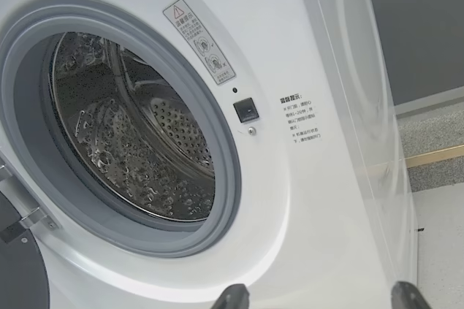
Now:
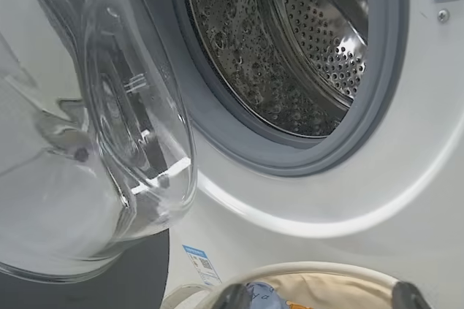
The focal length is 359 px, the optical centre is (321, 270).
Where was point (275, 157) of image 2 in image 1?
[171, 243]
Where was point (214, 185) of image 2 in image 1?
[132, 281]
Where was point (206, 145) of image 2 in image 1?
[114, 251]
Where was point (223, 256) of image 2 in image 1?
out of view
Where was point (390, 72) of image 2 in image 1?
[232, 170]
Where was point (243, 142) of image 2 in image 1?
[142, 238]
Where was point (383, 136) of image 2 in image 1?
[244, 211]
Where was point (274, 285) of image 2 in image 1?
out of view
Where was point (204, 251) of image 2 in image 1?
out of view
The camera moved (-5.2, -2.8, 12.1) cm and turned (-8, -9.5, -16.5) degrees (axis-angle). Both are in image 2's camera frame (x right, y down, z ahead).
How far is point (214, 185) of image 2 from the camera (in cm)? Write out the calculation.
Match in image 1: (132, 281)
Lens distortion: small
Without the rotation = (132, 281) rotated by (8, 9.5, 16.5) degrees = (211, 189)
Parallax in y = 189 − 185 = 4 px, too small to triangulate
Depth by eye ≈ 57.1 cm
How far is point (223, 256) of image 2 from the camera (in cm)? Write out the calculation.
Match in image 1: out of view, so can't triangulate
Depth by eye ≈ 67.8 cm
